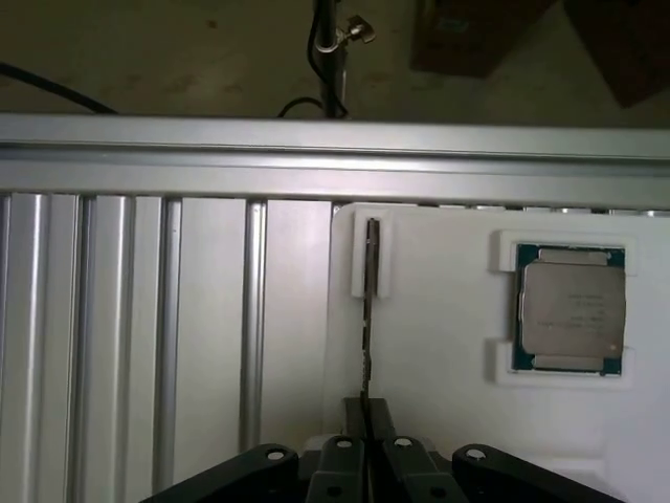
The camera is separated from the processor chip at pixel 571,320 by 16.9 centimetres.
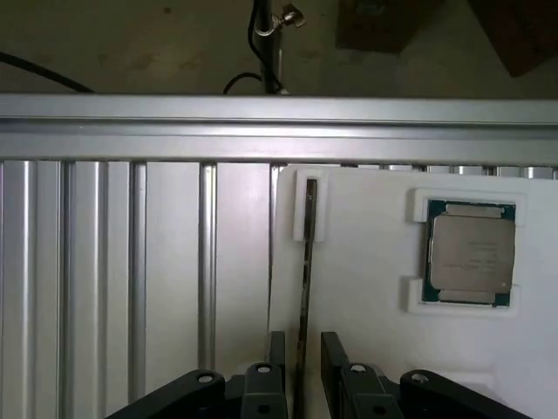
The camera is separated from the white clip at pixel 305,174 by 16.3 centimetres.
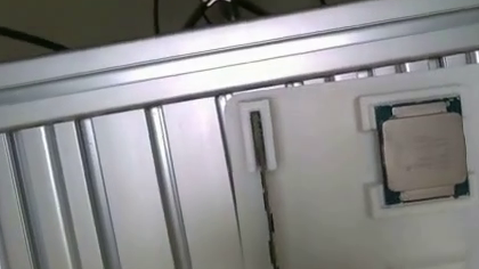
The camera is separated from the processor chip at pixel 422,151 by 22.9 centimetres.
